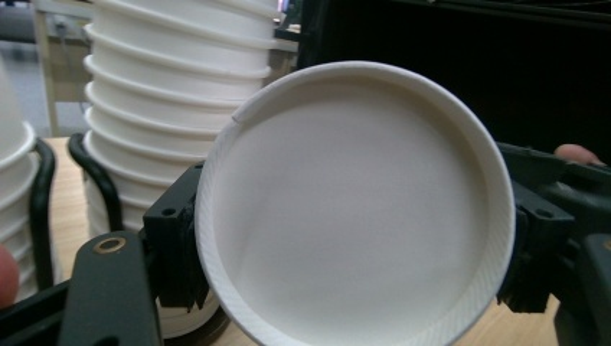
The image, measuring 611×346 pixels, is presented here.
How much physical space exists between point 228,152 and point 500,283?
7.3 cm

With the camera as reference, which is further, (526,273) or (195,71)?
(195,71)

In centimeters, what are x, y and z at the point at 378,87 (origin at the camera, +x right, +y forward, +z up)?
(1.8, 7.7, 2.1)

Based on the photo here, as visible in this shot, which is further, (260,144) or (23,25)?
(23,25)

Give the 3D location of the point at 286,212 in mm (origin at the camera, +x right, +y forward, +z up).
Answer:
(-5, 82, -10)

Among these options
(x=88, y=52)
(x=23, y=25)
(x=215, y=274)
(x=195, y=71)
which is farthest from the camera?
(x=23, y=25)

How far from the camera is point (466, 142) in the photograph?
8.0cm

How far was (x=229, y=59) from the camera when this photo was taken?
136mm

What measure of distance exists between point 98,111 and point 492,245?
0.535ft

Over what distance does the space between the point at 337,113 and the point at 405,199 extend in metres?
0.028

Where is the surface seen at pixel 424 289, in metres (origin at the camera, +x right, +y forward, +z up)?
(0.030, 0.079, -0.030)

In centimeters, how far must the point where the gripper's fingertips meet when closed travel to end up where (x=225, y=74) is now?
6.8

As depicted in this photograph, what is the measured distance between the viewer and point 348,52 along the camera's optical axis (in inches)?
56.58

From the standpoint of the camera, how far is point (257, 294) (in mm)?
80

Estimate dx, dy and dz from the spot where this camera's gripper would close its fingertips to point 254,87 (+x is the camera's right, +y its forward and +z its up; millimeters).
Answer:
(-36, 46, 45)

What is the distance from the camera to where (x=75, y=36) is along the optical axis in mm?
1238

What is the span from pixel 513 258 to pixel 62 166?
0.442 metres

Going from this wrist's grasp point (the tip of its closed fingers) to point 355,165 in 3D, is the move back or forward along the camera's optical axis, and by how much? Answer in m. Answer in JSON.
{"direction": "back", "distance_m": 0.030}

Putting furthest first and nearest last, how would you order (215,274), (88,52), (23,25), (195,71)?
(23,25) → (88,52) → (195,71) → (215,274)

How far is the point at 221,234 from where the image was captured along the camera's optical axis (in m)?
0.079

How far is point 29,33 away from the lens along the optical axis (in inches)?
100.20

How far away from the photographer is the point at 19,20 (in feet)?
8.219

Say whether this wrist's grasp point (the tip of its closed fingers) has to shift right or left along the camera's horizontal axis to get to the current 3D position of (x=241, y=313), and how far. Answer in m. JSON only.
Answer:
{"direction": "left", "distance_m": 0.025}

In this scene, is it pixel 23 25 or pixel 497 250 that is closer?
pixel 497 250

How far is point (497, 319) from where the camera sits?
0.299 meters

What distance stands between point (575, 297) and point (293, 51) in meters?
1.952
